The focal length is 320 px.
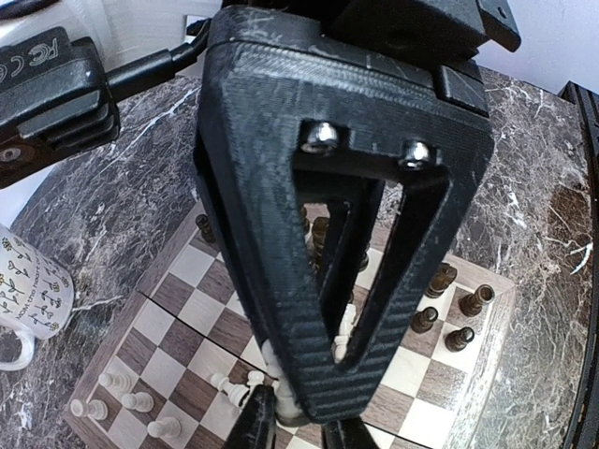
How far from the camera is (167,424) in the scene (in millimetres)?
181

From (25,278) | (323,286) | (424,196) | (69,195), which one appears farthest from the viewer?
(69,195)

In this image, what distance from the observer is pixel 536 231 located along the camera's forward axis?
0.255m

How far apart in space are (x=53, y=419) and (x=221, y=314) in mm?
222

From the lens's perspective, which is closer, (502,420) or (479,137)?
(479,137)

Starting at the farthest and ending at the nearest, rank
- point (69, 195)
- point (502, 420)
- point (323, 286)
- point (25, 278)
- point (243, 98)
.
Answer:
point (69, 195)
point (25, 278)
point (502, 420)
point (323, 286)
point (243, 98)

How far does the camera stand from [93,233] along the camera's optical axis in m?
0.323

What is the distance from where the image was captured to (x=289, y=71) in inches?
1.95

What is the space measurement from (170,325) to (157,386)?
0.164ft

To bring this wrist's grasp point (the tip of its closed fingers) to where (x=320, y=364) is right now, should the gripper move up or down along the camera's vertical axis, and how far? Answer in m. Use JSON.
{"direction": "up", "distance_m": 0.024}

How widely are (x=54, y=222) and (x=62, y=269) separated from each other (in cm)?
10.8

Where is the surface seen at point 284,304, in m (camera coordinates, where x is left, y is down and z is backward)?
(0.001, 0.015, -0.060)

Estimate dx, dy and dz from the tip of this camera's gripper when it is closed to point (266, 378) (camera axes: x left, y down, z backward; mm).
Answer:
(20, 50, -111)

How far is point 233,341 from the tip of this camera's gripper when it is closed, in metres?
0.140

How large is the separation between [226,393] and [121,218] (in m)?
0.232

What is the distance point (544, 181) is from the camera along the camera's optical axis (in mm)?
283

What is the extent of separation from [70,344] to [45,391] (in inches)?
2.50

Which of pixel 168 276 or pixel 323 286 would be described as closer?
pixel 323 286

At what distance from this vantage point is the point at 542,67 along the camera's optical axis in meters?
0.389

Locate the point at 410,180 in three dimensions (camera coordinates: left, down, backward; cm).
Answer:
(-2.8, -1.1, -7.2)

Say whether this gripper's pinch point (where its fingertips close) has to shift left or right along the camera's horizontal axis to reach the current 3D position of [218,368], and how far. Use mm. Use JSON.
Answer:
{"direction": "left", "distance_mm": 55}

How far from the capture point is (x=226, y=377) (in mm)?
200

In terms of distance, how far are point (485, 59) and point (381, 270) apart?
56.2 centimetres

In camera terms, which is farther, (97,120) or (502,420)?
(502,420)

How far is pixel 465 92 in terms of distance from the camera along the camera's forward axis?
0.205ft

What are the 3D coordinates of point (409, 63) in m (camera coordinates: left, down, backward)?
(-0.026, -0.036, -0.061)

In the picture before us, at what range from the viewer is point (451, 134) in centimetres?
6.2
